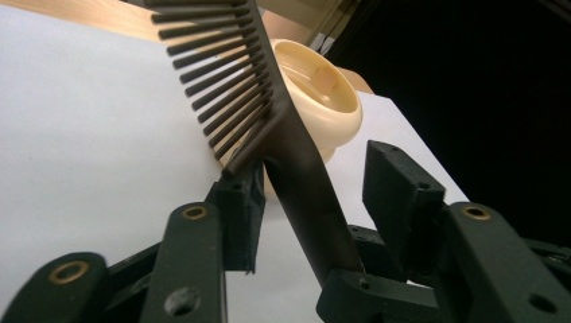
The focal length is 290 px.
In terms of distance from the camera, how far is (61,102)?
0.208 meters

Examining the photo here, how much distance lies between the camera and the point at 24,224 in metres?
0.154

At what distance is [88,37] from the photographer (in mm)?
262

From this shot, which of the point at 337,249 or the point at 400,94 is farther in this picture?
the point at 400,94

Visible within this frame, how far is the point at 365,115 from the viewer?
49.0 cm

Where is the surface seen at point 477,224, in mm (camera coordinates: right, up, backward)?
(43, -14, -65)

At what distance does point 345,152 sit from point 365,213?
89 millimetres

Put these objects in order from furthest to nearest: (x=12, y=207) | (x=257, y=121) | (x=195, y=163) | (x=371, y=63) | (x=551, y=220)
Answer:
(x=371, y=63) > (x=551, y=220) > (x=195, y=163) > (x=12, y=207) > (x=257, y=121)

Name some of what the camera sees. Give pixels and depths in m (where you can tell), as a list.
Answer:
- comb teeth (222, 81)
- handle (306, 202): 0.092 m

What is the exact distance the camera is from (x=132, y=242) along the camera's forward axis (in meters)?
0.177

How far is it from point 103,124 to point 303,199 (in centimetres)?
19.2

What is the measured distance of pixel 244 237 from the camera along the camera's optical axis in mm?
77

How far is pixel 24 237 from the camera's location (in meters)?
0.150

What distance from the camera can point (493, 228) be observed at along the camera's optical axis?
0.211 feet

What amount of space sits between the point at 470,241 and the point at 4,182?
0.715 ft

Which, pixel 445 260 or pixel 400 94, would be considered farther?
pixel 400 94

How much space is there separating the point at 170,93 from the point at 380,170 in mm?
236

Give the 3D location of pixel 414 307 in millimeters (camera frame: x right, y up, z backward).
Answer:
(41, -47, -94)
